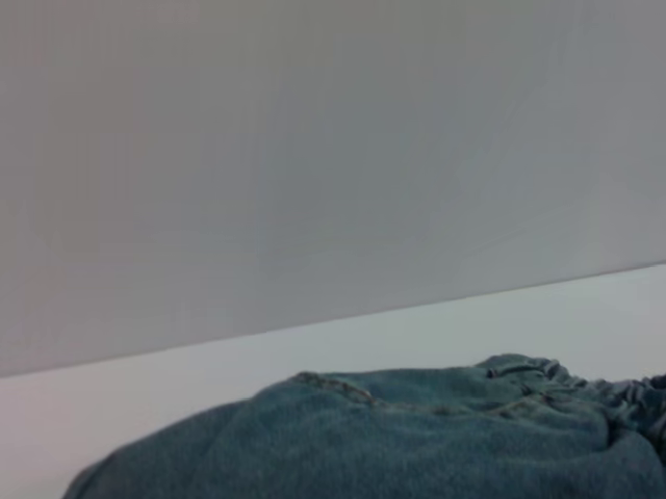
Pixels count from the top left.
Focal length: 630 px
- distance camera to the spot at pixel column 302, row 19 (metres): 0.322
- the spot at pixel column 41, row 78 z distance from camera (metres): 0.274
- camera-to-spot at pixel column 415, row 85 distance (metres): 0.372
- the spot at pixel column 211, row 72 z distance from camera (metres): 0.309
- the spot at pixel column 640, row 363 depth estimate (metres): 0.399
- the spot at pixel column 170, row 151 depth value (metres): 0.313
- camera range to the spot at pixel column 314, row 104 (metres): 0.343
